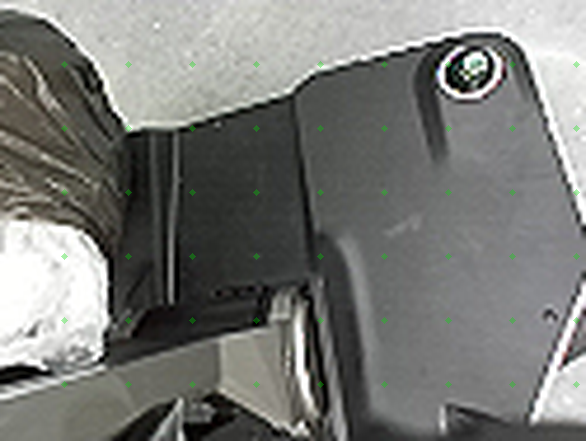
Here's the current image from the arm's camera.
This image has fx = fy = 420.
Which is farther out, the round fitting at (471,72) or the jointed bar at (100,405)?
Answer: Probably the round fitting.
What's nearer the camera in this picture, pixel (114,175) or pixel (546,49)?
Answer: Pixel (114,175) is the nearer one.
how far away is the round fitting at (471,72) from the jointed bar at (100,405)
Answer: Looks like 16.1 inches.
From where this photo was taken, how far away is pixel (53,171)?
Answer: The depth is 12.0 inches.
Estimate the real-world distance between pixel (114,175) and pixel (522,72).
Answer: approx 14.9 inches
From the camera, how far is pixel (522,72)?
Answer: Its depth is about 15.9 inches.
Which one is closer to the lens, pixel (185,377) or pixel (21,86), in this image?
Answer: Pixel (185,377), it seems.
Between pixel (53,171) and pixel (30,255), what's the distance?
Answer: My estimate is 2.6 inches.
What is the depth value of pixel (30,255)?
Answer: Around 11.3 inches.
